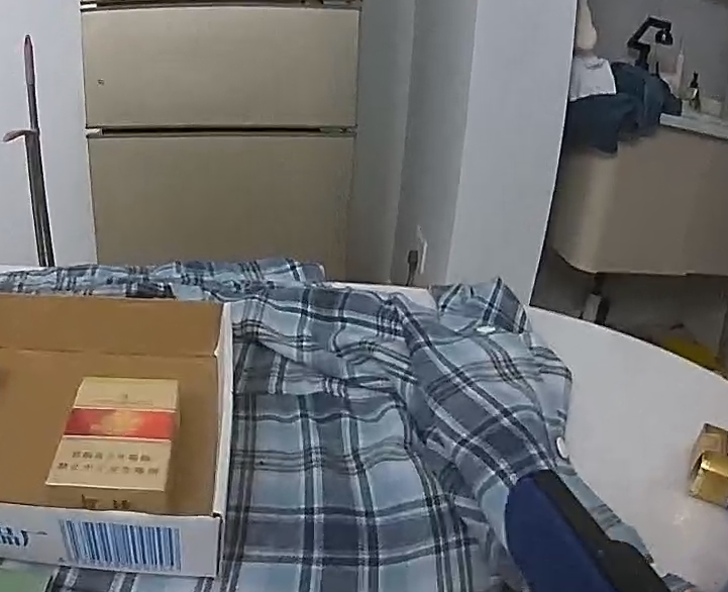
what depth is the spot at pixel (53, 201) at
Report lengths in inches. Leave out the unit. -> 62.6
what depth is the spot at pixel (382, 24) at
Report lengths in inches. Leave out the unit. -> 61.9
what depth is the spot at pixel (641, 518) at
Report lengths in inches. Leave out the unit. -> 11.8
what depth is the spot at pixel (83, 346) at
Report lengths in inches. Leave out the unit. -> 14.6
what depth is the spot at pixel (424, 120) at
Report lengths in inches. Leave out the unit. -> 61.4
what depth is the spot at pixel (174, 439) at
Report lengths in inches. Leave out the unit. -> 11.2
